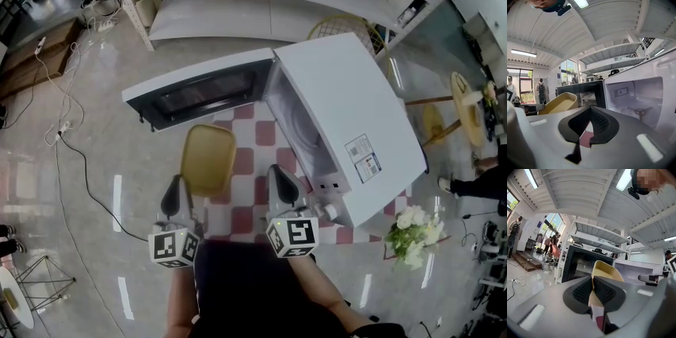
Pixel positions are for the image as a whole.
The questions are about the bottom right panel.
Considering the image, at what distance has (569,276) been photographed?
25.0cm

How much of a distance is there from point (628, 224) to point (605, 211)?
126.6 centimetres

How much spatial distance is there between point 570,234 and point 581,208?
1.493 metres

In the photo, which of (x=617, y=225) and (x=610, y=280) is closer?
(x=610, y=280)

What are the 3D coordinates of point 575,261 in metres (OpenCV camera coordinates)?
(-0.088, 0.047, 0.269)

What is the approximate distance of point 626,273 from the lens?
48.8 cm

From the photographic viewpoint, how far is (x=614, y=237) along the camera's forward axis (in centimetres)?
159.0

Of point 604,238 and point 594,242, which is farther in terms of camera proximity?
point 604,238

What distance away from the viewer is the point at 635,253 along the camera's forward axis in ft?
11.134

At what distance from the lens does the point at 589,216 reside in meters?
1.818

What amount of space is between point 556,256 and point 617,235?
2951 millimetres

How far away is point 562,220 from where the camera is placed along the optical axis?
4.881 meters

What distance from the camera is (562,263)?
1211 millimetres

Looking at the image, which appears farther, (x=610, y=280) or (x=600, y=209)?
(x=600, y=209)

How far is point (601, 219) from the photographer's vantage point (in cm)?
187.5

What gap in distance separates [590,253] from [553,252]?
2.846m

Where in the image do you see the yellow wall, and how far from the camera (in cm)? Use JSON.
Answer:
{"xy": [605, 269], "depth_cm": 20.8}

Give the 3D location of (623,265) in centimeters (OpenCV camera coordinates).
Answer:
(38.0, 14.5, 51.6)
